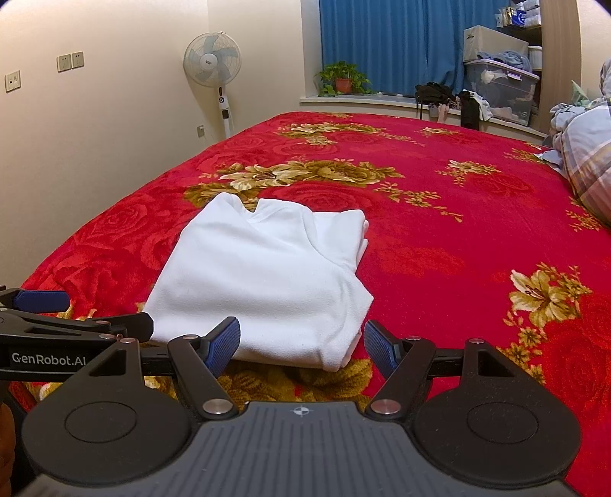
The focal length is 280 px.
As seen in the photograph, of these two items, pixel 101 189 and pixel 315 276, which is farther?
pixel 101 189

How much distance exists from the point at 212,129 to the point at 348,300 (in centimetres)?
231.8

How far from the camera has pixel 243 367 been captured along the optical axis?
10.24 inches

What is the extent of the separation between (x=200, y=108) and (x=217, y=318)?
2.208m

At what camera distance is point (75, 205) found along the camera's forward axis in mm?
1149

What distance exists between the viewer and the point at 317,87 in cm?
214.6

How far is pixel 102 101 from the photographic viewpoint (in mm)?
1139

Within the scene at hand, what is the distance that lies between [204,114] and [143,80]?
0.683 m

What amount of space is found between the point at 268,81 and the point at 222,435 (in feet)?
7.670

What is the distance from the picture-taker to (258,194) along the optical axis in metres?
0.587

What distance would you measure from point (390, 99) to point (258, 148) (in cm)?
162.0

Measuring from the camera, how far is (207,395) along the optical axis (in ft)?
0.197

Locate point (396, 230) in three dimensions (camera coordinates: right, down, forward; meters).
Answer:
(0.155, -0.042, 0.453)

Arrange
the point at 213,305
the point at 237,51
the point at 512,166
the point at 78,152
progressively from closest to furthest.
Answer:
the point at 213,305 < the point at 512,166 < the point at 78,152 < the point at 237,51

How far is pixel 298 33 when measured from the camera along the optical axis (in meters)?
1.658

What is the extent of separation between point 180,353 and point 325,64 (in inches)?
111.47

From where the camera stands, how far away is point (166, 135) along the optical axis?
1712mm

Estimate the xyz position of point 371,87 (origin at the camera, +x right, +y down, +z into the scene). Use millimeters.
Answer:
(610, -1491, 2174)

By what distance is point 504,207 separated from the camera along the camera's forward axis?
53.5cm

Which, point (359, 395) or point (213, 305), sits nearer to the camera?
point (359, 395)

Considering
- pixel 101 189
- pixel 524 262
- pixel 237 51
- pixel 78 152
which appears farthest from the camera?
pixel 237 51

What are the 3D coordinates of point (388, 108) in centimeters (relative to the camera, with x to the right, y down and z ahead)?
(64.1, -110.8, 187.4)

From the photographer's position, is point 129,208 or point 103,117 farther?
point 103,117
